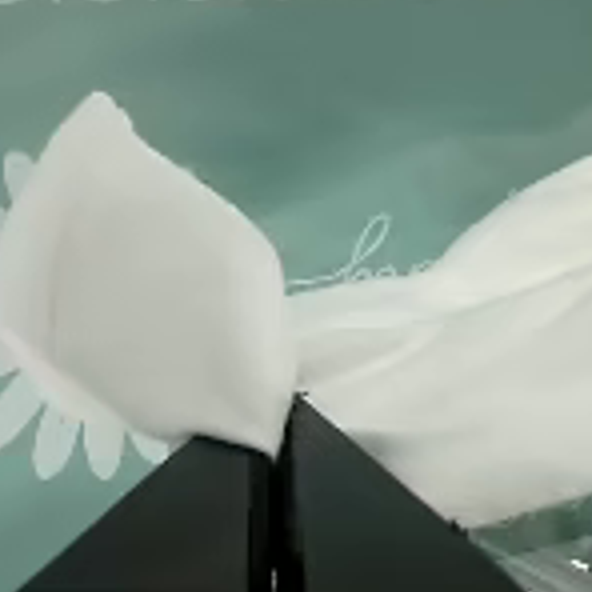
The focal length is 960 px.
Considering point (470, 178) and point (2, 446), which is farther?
point (470, 178)

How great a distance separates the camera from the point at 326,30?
0.375 m

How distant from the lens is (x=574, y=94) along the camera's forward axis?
42.5 cm

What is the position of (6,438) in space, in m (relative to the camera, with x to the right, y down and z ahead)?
(-0.098, 0.048, 0.326)

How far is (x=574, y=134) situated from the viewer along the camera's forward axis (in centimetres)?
42.5

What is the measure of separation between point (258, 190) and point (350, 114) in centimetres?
5.0

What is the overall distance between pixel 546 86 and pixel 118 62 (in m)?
0.189

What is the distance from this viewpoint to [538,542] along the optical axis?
0.424m

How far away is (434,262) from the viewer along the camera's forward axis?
39.6 cm

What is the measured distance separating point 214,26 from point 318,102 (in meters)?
0.050

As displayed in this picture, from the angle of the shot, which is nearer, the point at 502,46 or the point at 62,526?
the point at 62,526

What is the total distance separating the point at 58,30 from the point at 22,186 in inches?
2.22

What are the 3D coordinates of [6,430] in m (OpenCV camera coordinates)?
(-0.098, 0.046, 0.326)

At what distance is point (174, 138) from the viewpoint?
0.350 metres

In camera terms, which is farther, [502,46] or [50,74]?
[502,46]

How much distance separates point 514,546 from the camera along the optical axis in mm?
420

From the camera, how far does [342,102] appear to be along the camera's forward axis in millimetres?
378

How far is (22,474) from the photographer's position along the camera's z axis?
32.8cm

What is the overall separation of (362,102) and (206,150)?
0.069 metres

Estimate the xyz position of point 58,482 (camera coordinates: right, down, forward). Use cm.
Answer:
(-8.3, 6.5, 33.4)

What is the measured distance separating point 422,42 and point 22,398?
0.693 ft
